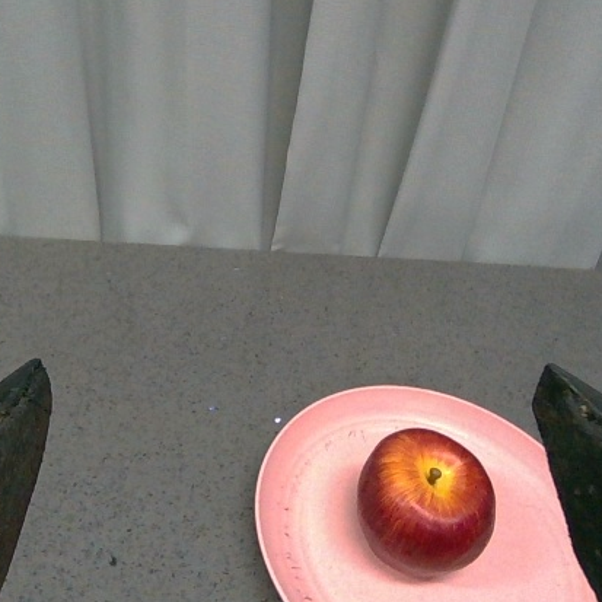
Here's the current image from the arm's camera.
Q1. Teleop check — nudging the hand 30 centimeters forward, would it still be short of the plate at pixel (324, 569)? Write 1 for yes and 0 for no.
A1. 0

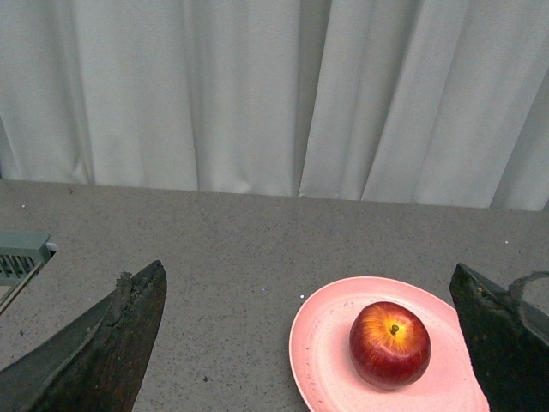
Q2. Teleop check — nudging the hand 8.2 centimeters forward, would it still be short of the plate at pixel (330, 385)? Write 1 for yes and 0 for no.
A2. 1

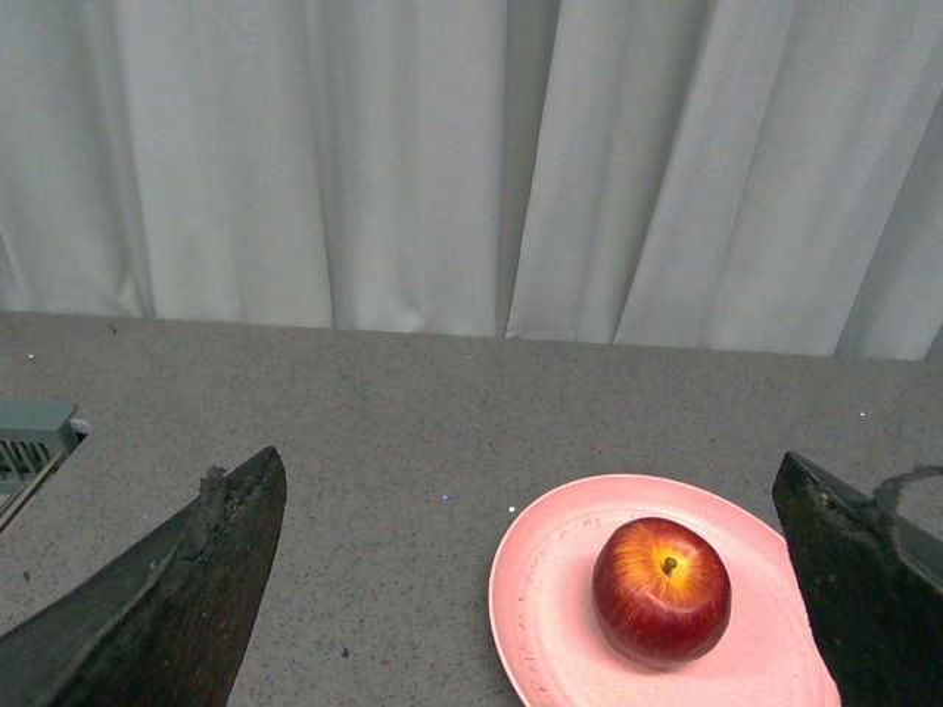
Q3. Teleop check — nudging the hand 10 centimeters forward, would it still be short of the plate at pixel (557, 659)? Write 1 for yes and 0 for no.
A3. 1

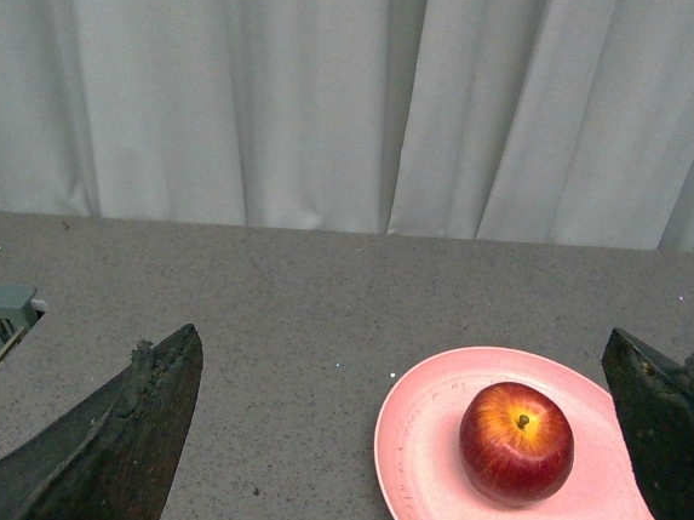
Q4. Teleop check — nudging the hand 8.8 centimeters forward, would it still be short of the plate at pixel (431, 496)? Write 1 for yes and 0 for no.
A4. 1

